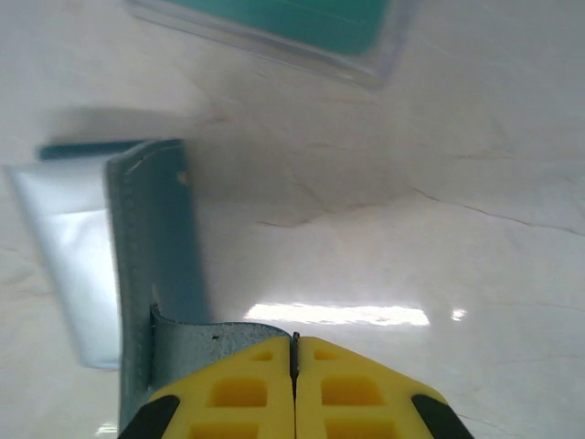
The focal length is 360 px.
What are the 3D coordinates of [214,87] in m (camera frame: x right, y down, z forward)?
(-0.030, -0.054, 0.144)

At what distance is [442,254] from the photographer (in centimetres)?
14.3

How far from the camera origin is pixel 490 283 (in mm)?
143

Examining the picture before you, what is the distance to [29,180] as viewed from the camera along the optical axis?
136mm

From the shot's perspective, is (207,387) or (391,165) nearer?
(207,387)

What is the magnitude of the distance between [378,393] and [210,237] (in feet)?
0.363

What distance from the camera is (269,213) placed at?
15.2 cm

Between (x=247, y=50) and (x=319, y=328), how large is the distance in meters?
0.120

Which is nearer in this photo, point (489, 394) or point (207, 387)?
point (207, 387)

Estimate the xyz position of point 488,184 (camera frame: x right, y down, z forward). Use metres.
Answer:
(0.075, -0.014, 0.134)

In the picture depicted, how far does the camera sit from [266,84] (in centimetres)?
14.0

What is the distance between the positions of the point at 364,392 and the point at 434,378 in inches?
4.18

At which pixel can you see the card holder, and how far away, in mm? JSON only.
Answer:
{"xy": [151, 238], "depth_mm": 139}

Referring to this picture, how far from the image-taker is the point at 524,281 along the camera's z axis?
0.460 feet

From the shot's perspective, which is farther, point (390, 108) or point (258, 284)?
point (258, 284)

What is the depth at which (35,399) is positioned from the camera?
0.201 m

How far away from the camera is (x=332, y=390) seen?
0.070 m

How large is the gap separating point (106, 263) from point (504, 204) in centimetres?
15.7
